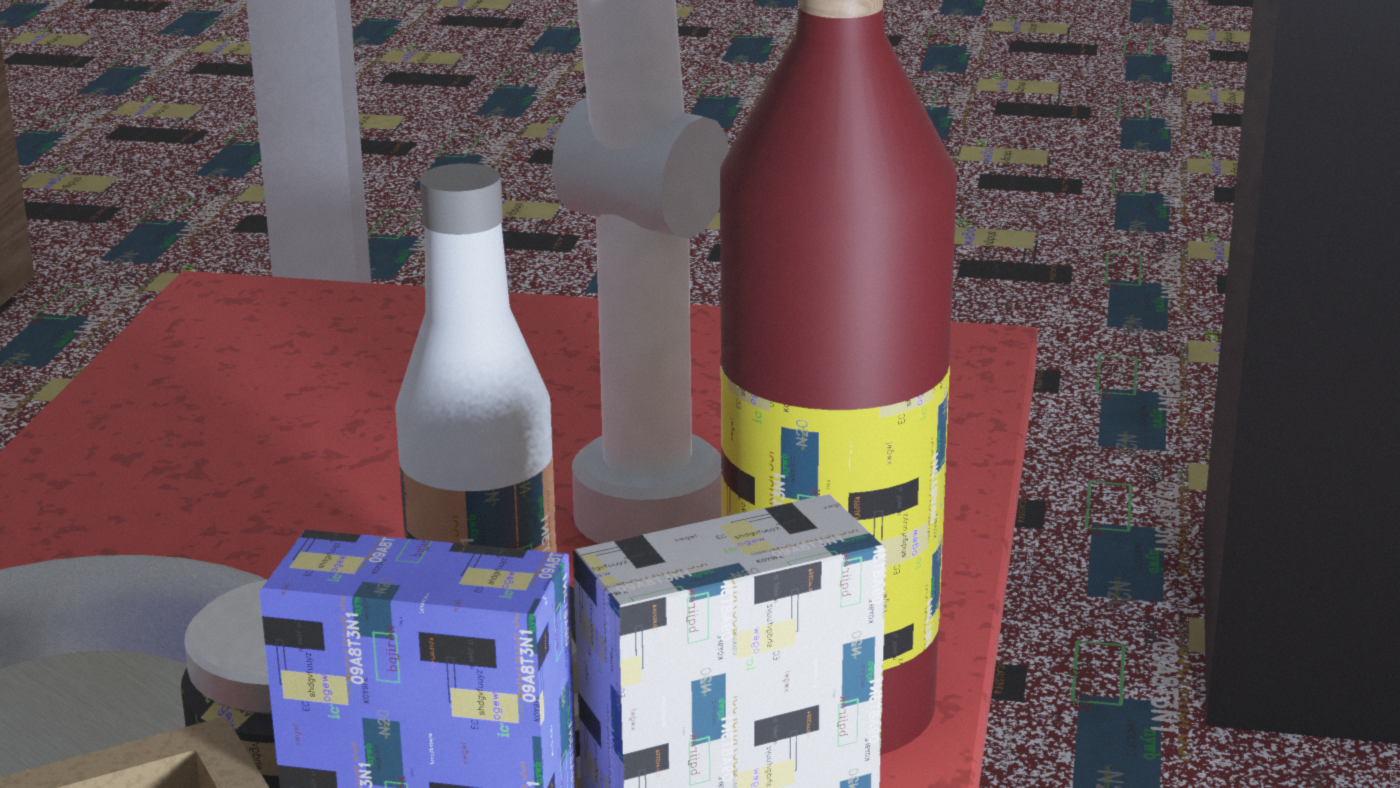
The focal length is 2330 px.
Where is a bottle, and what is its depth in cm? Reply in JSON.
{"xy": [844, 318], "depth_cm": 84.3}
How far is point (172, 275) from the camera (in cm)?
297.0
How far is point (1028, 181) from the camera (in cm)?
325.2
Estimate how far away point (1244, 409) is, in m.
1.89
